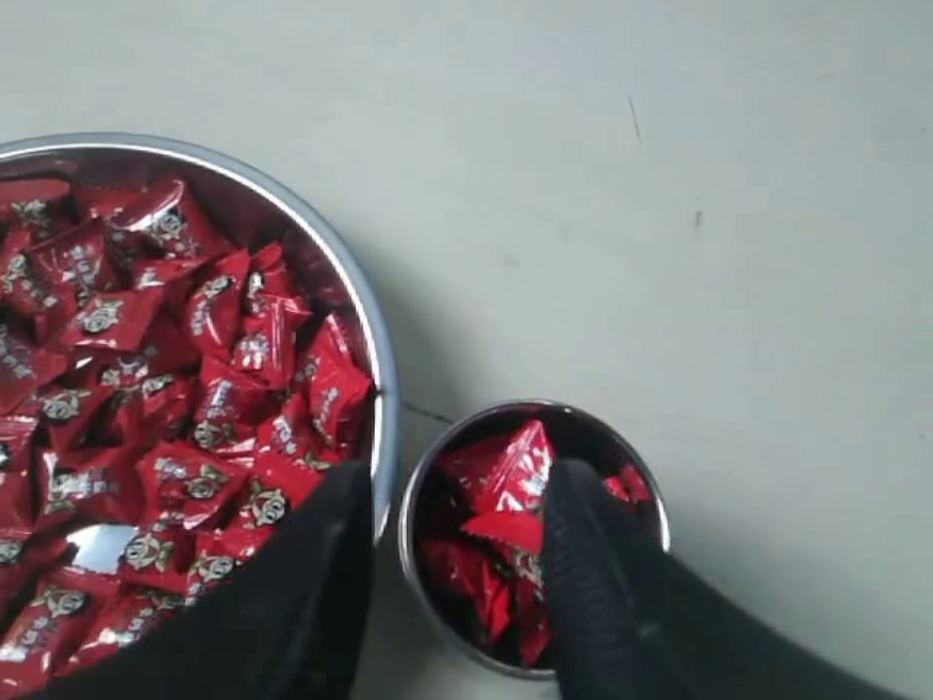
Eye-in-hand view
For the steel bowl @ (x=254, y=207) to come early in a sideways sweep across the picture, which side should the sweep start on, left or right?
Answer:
left
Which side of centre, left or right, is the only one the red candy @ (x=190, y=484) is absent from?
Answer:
right
